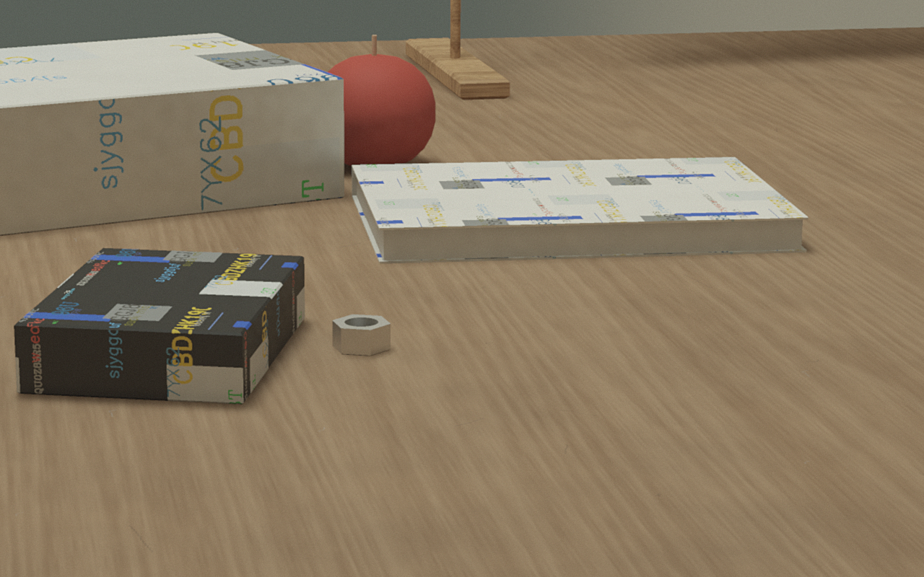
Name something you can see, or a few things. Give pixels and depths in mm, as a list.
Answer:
- nut [361,335]: 847 mm
- book [572,210]: 1010 mm

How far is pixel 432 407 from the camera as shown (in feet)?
2.59

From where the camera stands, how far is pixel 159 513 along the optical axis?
0.69 m

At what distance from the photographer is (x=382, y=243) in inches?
38.79

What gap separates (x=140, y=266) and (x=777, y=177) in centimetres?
40.0

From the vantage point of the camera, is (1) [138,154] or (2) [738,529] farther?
(1) [138,154]

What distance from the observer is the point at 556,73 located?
1.44m

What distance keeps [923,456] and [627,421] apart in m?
0.10

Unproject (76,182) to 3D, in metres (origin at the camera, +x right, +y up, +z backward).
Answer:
(-0.174, 0.048, -1.032)

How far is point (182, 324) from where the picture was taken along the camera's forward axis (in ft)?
2.61

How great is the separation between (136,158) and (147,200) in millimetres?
21

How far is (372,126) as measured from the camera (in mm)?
1130

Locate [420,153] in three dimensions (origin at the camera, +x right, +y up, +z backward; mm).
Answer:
(-22, 71, -1203)

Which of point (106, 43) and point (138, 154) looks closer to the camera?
point (138, 154)

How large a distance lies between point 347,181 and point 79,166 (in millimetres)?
156

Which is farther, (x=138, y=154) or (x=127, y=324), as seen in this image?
(x=138, y=154)

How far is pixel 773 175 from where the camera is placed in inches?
45.55

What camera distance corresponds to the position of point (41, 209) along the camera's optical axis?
1.03m
